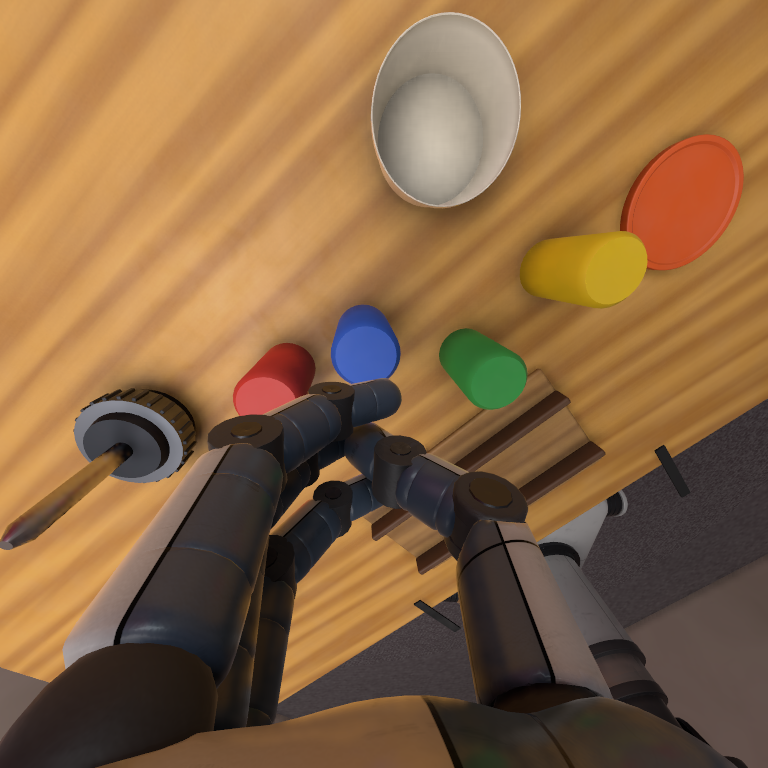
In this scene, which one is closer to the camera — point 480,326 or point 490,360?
point 490,360

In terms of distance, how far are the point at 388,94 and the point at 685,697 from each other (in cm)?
297.5

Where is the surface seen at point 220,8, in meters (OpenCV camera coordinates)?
(-0.119, -0.273, 0.214)

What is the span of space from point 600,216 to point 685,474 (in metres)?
1.87

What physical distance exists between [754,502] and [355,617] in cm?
236.4

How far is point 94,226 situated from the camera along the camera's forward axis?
25.8cm

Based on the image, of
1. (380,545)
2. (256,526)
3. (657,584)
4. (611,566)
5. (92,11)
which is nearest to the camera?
(256,526)

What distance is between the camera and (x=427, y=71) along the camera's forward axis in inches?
9.23

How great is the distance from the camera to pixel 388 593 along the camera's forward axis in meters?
0.48

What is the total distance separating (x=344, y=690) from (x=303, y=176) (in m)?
2.83

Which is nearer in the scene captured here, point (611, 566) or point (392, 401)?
point (392, 401)

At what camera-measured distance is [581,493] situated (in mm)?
435

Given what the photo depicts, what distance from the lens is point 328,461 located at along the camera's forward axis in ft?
0.39

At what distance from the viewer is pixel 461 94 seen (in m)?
0.24

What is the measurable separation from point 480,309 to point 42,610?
0.74 m

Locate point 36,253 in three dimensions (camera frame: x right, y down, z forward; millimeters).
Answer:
(-308, -116, 262)

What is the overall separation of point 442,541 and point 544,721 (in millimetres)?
449

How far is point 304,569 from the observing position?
9.7 centimetres

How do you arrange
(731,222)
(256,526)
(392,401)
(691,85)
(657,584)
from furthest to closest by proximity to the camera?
(657,584) > (731,222) > (691,85) > (392,401) > (256,526)

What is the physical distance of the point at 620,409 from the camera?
38.3 centimetres

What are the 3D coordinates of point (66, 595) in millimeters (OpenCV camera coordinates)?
(-456, 304, 423)

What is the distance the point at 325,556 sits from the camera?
0.44 metres

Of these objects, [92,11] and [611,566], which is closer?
[92,11]
